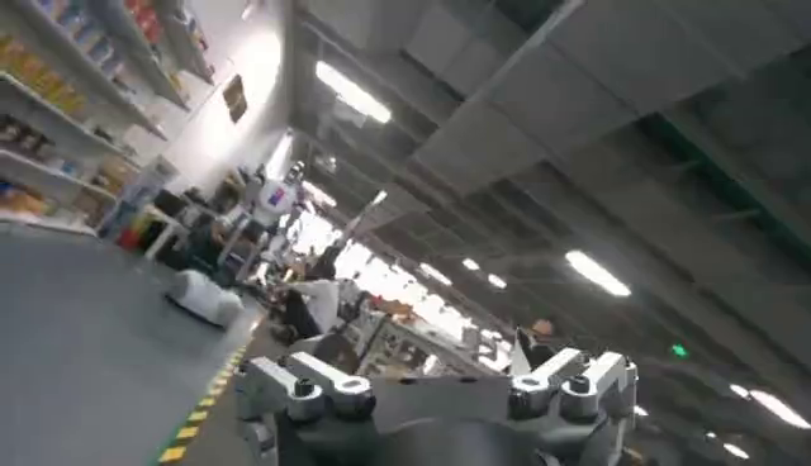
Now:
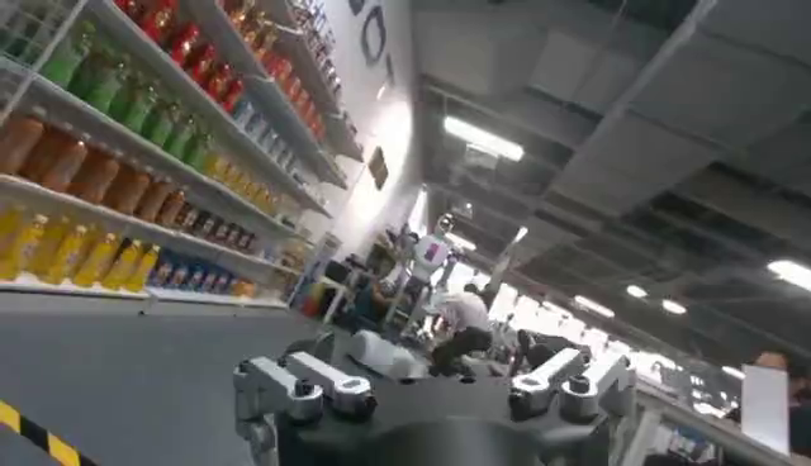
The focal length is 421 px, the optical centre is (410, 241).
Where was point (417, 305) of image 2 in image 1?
[254, 250]
